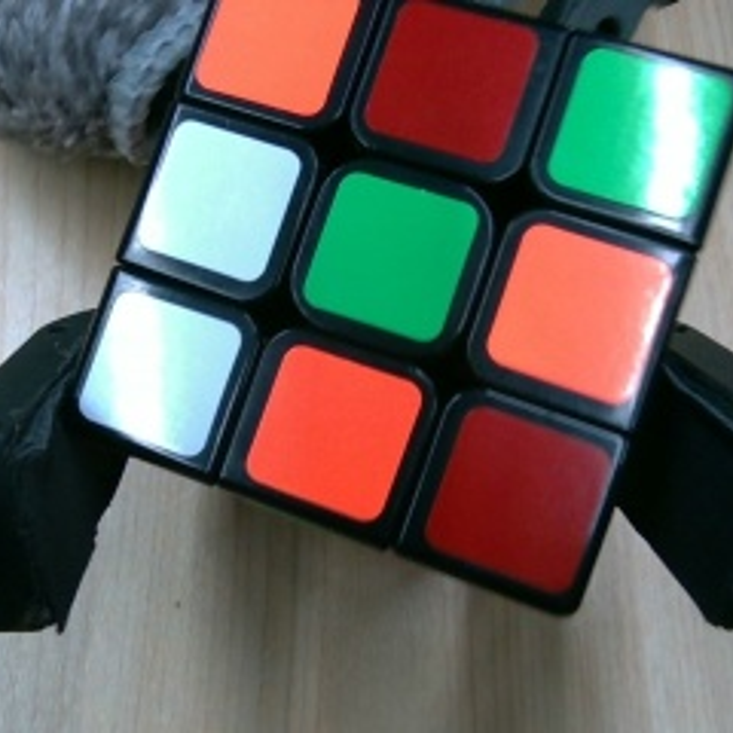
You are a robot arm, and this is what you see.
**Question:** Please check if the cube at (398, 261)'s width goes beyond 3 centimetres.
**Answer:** No

